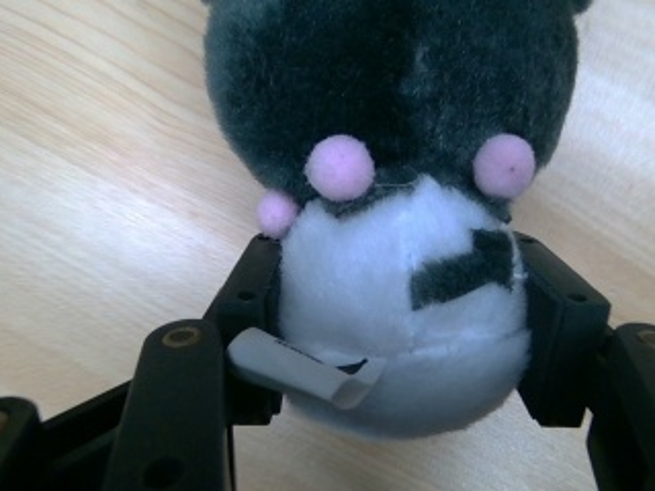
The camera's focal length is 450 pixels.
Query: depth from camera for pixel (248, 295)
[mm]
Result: 77 millimetres
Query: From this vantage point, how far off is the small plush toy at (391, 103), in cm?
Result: 6.7 centimetres
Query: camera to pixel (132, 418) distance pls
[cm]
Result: 5.4 centimetres
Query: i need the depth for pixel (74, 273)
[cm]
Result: 15.0 centimetres
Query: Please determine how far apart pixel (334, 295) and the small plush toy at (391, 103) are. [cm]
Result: 3.1 centimetres
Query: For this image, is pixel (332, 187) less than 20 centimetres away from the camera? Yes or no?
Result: Yes
